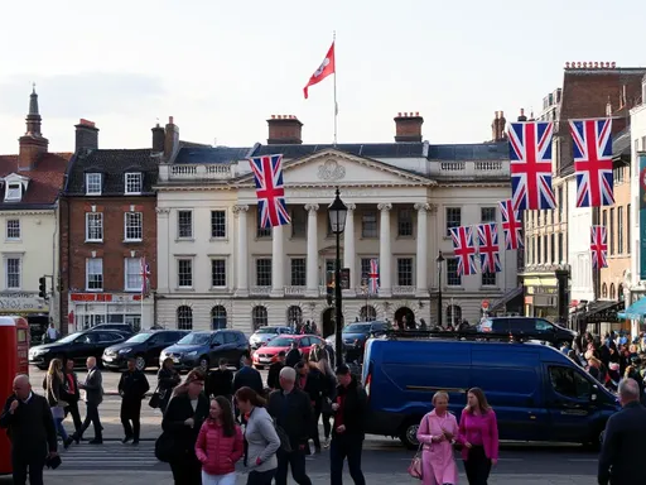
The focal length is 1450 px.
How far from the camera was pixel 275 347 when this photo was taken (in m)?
52.4

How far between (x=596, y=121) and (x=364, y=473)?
18578 mm

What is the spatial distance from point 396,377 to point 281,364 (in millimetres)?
3985

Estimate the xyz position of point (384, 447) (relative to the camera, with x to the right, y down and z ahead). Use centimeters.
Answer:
(113, 377, 2663)

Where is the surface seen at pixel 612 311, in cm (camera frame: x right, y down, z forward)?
(1256, 298, 6262)

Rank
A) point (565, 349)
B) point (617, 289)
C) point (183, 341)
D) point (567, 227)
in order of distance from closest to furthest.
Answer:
1. point (565, 349)
2. point (183, 341)
3. point (617, 289)
4. point (567, 227)

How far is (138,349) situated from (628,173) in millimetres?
24728

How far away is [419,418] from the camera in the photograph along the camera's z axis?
25586 millimetres

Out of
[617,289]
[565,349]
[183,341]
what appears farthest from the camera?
[617,289]

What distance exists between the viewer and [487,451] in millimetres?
16987

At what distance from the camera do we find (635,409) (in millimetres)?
13479

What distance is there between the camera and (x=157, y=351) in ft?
168

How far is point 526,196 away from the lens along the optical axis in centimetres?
4004

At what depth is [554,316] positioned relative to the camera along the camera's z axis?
261 feet

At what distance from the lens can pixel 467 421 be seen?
17038mm

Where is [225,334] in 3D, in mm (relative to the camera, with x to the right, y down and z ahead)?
(-3397, 3179, 50372)

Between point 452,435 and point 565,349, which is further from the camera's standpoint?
point 565,349

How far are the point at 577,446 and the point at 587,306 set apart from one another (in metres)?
40.5

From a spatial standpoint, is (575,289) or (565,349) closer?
(565,349)

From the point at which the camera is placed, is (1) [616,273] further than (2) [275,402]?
Yes

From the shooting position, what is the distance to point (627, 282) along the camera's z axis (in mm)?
63049

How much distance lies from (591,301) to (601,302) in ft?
10.9

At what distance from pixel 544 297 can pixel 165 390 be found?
54086 millimetres
